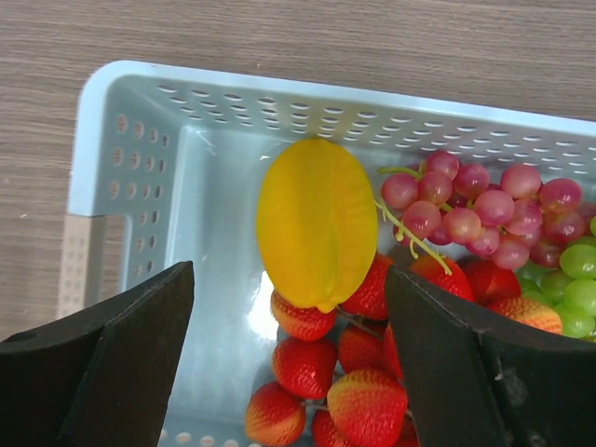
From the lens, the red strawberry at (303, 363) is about 20.5 cm away.
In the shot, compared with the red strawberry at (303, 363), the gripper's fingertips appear higher.
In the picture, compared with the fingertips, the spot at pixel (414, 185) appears higher.
